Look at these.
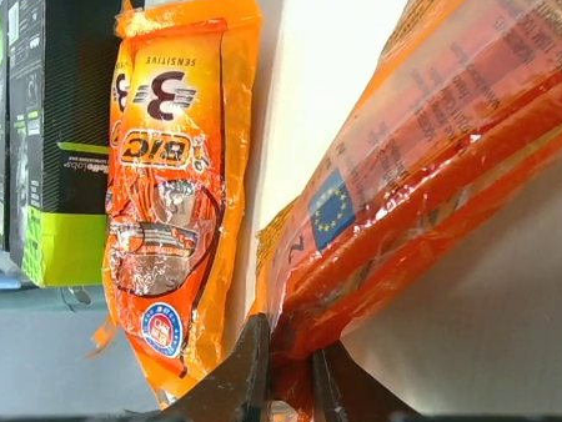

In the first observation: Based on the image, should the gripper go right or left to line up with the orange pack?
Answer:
Left
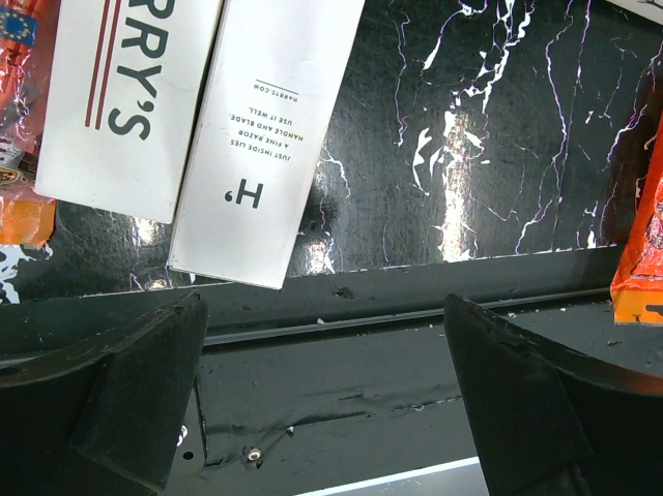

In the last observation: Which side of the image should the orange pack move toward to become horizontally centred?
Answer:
Left
